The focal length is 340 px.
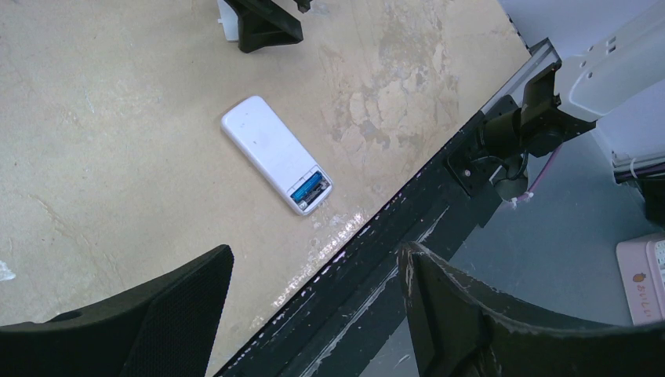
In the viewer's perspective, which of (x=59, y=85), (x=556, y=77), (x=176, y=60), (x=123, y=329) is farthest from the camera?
(x=556, y=77)

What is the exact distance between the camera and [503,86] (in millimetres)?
570

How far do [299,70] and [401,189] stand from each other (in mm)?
196

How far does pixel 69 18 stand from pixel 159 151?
5.63 inches

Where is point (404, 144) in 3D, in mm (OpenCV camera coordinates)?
(89, -64, 454)

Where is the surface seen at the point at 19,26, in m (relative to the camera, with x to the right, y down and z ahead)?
(-0.275, -0.143, 0.290)

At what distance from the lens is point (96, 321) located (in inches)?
2.58

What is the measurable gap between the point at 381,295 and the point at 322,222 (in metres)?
0.110

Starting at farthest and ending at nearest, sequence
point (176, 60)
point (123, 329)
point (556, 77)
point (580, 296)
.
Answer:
point (580, 296)
point (556, 77)
point (176, 60)
point (123, 329)

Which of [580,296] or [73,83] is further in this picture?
[580,296]

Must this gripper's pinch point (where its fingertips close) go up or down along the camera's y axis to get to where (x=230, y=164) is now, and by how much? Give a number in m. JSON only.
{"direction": "up", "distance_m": 0.052}

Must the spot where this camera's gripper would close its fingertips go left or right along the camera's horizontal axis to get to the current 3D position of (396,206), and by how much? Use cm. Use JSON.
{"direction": "right", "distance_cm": 8.2}

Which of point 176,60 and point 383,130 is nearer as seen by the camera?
point 176,60

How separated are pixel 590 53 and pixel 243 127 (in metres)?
0.367

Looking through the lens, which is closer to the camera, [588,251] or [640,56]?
[640,56]

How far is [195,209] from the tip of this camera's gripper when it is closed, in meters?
0.221

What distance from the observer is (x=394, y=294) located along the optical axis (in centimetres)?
39.9

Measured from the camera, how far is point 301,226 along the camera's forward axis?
1.220ft

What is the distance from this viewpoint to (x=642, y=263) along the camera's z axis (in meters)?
0.584

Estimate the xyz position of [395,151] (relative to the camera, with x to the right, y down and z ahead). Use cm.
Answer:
(7.6, -5.3, 44.6)

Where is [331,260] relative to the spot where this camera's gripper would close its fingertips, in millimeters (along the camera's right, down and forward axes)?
(1, 53, 232)

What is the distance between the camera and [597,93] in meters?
0.341

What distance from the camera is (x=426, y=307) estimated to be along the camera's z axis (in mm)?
110

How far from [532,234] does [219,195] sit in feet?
1.533

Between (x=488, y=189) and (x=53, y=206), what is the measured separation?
0.513m

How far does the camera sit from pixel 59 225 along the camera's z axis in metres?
0.278

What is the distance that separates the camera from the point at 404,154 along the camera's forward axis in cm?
45.1
